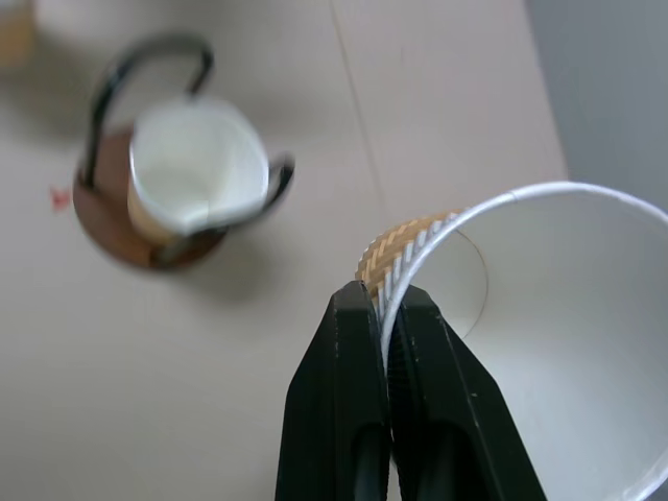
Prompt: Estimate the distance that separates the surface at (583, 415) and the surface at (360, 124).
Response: 349 millimeters

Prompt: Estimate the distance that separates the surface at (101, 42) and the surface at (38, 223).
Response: 131 millimeters

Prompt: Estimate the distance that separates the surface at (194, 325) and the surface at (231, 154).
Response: 126 millimeters

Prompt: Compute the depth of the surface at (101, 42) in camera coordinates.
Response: 277 millimeters

